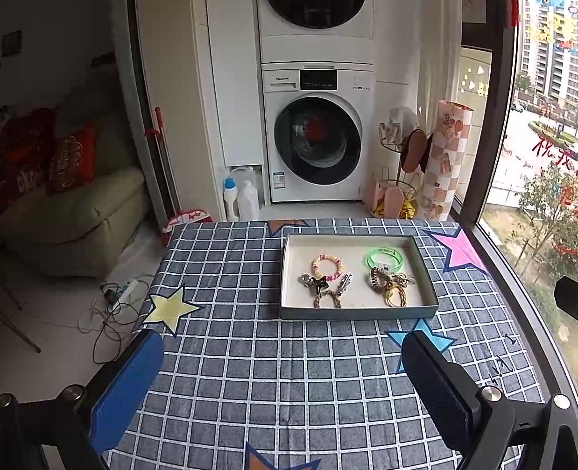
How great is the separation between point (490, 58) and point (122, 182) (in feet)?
6.269

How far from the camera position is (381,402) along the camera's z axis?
362mm

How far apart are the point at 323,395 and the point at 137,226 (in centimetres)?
160.2

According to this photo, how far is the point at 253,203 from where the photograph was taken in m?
1.658

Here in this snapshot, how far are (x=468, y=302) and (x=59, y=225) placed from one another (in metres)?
1.535

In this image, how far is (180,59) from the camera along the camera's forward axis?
1.025 m

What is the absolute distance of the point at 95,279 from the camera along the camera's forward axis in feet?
4.372

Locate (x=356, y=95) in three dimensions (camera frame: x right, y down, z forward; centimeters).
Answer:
(36.8, -76.2, 140.9)

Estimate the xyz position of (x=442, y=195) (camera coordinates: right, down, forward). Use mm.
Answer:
(731, -192, 1231)

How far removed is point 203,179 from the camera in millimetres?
1386

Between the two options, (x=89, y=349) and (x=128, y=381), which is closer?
(x=128, y=381)

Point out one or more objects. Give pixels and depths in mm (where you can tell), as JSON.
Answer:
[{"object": "pink beaded bracelet", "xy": [327, 266]}, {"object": "tabletop", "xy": [260, 396], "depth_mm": 382}, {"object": "gold chain", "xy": [396, 298]}, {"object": "shallow grey-green tray", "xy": [357, 313], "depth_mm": 477}, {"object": "brown spiral hair tie", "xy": [380, 280]}, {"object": "silver clip", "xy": [344, 284], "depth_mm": 550}]

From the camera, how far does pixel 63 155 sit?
1.294m

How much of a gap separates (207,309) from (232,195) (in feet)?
3.838

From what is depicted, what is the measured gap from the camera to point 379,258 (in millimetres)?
611

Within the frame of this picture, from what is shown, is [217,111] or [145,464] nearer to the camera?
[145,464]

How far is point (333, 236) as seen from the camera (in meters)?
0.640

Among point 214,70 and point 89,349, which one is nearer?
point 89,349
